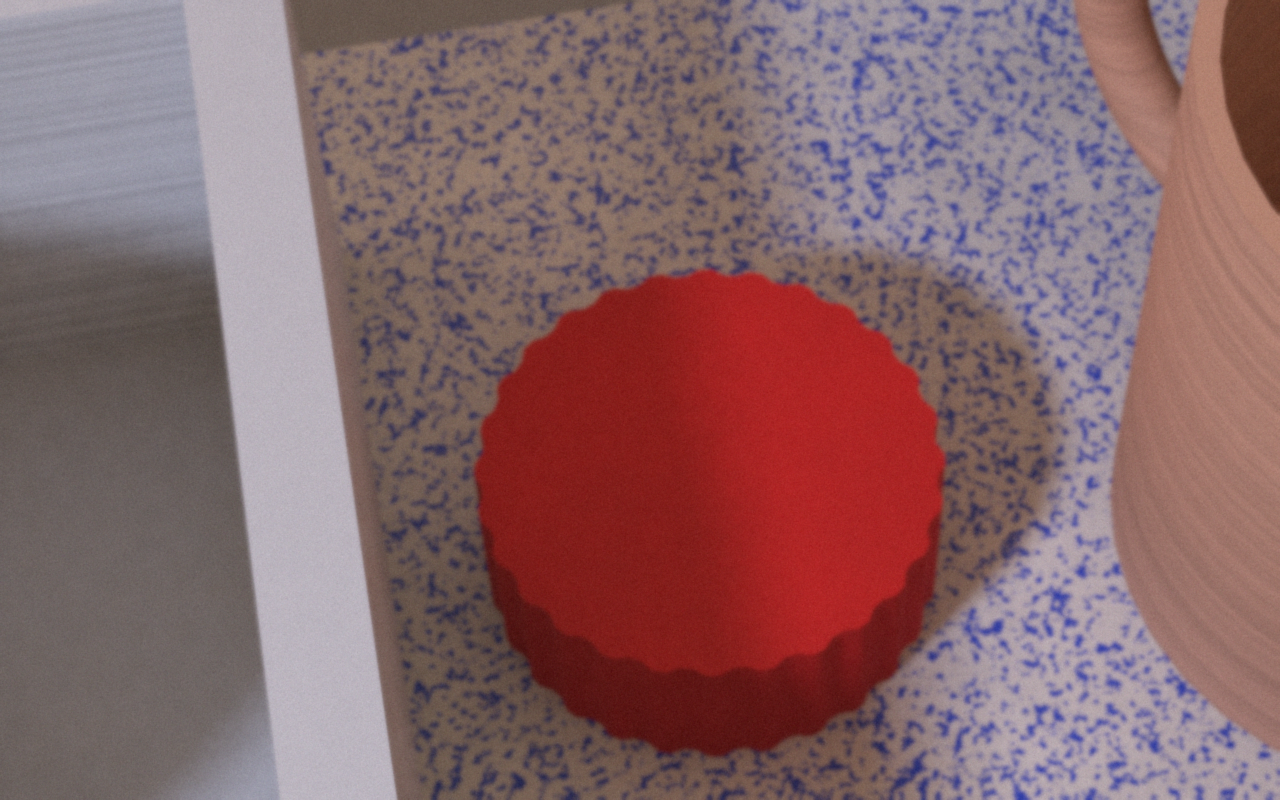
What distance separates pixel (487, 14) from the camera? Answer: 0.463 meters
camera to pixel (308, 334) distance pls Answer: 0.344 meters
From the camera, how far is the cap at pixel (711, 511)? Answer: 0.389 meters
